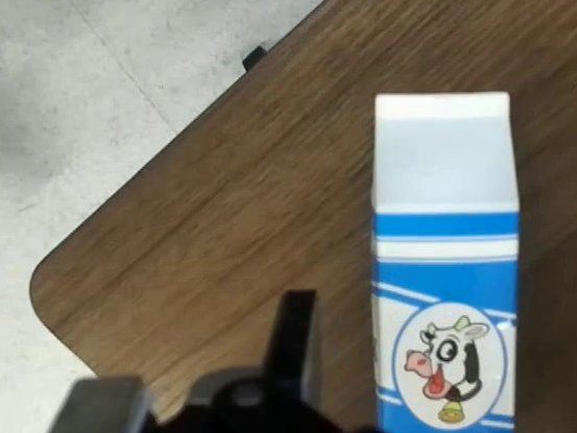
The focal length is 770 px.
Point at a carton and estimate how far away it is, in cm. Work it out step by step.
Position in the image: (446, 303)
Endpoints: (373, 277), (518, 277)
Span in the image = 518 − 373 = 145 px
Actual span ≈ 3.9 cm
Depth = focal length × actual span ÷ span in the image = 770 × 3.9 ÷ 145 = 20.7 cm
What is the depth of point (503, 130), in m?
0.218
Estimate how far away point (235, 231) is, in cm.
25.6
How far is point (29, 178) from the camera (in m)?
0.992
